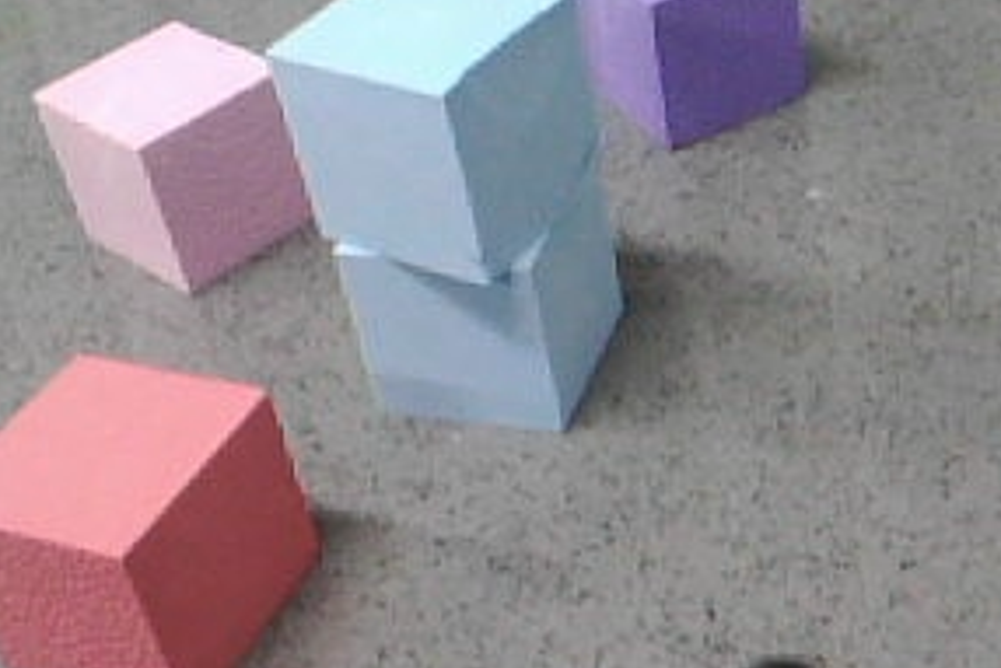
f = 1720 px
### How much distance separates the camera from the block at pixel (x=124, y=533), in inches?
15.9 inches

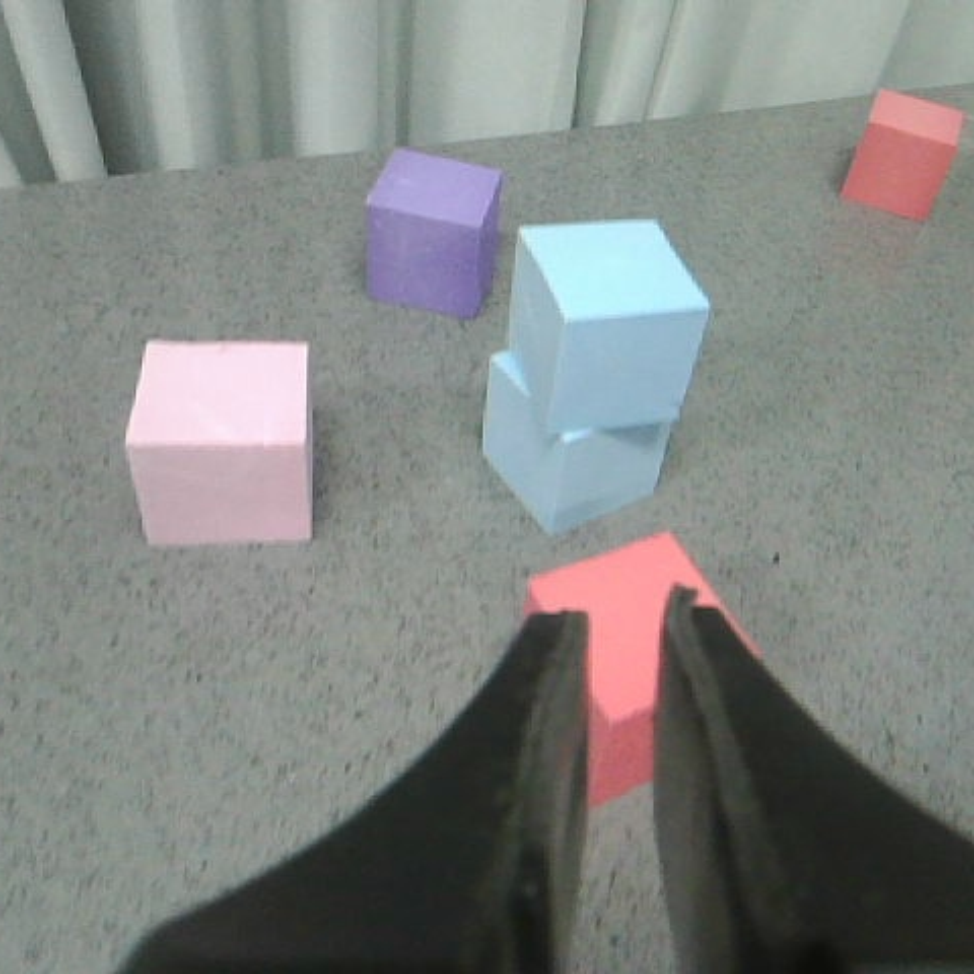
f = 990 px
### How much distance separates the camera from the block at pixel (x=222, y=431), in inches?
14.7 inches

